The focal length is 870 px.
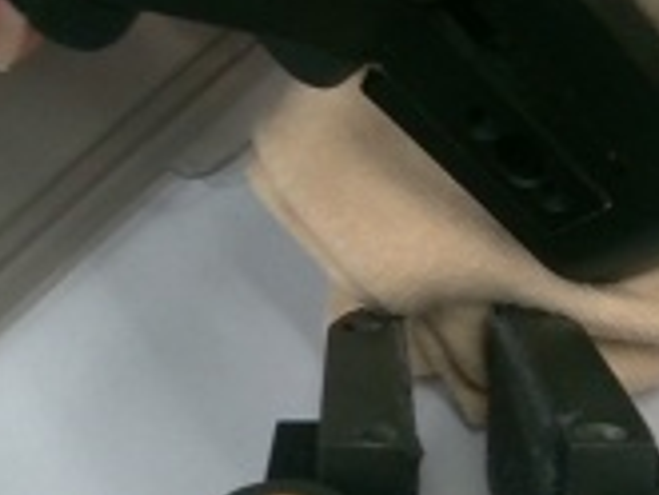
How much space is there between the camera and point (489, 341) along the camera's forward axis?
0.09 metres

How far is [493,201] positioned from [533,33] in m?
0.02

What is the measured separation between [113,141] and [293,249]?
3.8 cm

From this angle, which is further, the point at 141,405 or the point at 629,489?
the point at 141,405

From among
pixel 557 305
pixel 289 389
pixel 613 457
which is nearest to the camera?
pixel 613 457

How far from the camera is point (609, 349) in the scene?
0.09m

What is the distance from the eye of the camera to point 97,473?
122mm

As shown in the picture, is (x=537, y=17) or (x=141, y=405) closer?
(x=537, y=17)

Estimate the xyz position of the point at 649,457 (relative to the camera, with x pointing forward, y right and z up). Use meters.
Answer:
(0.064, 0.025, -0.016)

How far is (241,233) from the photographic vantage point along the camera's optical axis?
0.433ft

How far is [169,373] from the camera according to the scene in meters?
0.13

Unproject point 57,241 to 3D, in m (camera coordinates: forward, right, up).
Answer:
(0.141, -0.043, 0.001)

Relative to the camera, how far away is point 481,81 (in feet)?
0.23

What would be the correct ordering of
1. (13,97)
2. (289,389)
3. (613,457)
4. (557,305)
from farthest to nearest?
(13,97) > (289,389) > (557,305) > (613,457)

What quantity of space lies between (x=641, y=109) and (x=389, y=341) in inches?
1.30

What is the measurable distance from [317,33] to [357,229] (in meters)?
0.03

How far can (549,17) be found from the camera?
6.7cm

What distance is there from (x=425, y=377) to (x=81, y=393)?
0.05 meters

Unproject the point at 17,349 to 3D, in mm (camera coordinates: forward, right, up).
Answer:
(135, -48, -16)

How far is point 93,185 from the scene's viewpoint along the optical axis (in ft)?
0.47

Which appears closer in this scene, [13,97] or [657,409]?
[657,409]

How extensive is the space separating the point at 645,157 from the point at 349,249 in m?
0.03

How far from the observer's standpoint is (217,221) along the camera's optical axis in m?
0.13
